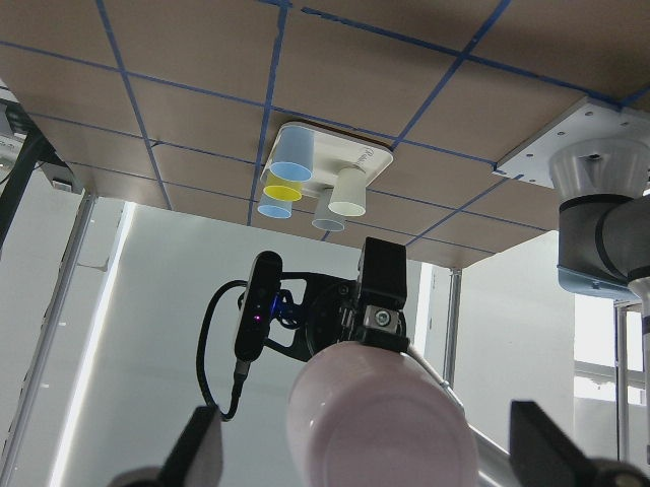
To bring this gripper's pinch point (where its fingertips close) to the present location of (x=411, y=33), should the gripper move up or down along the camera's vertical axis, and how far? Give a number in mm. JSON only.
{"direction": "up", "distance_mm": 320}

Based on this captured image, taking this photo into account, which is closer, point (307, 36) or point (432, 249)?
point (307, 36)

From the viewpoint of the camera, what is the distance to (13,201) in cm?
109.2

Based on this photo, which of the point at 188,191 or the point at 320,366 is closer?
the point at 320,366

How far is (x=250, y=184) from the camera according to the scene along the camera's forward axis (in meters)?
1.142

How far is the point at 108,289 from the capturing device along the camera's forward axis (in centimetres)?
234.2

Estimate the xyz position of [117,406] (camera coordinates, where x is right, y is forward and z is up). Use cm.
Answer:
(-99.3, 223.3, -77.2)

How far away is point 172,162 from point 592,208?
2.815 feet

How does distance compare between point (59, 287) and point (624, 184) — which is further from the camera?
point (59, 287)

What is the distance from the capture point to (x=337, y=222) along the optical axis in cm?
110.3

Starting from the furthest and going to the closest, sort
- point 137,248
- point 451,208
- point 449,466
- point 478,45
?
point 137,248, point 451,208, point 478,45, point 449,466

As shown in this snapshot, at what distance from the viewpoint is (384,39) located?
0.608 metres

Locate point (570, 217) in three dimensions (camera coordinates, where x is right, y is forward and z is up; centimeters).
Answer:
(38.5, 74.9, 4.1)

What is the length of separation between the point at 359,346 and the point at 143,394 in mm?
2253

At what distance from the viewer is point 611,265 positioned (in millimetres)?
657

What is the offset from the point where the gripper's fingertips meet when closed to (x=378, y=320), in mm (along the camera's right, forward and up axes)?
(19, 127, 11)

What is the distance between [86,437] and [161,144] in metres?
1.801

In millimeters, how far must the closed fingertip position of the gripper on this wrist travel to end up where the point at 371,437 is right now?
113

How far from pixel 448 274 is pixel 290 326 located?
4.699 ft

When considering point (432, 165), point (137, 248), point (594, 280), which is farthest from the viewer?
point (137, 248)

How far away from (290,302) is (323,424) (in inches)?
5.52

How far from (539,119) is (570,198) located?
0.142 meters

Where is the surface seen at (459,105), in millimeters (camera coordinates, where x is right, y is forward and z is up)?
(201, 717, 211)

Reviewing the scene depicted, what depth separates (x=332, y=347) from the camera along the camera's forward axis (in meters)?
0.324

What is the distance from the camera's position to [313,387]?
0.294m

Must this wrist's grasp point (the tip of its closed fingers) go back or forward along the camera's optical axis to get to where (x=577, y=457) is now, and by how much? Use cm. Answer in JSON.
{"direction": "back", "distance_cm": 4.9}

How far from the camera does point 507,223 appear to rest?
1.144 metres
